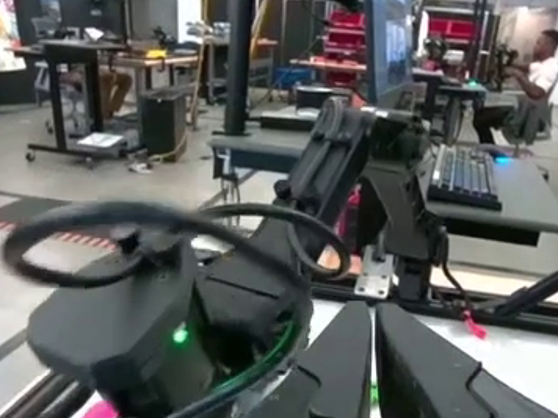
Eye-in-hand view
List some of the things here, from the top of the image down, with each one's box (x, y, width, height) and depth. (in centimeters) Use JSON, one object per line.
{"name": "black computer tower", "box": [140, 89, 48, 74], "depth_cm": 422.3}
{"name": "black keyboard", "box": [428, 146, 74, 65], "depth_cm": 116.6}

